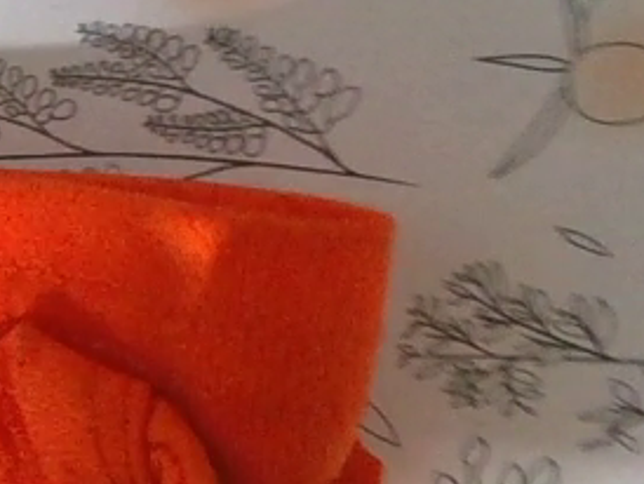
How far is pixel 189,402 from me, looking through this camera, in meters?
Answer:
0.090 m.
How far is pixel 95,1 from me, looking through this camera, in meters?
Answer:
0.108 m.
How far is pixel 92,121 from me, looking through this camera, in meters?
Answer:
0.110 m.
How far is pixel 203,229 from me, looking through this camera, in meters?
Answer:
0.088 m.
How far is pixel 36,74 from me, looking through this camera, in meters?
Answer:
0.110 m.
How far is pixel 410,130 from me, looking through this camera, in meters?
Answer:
0.107 m.
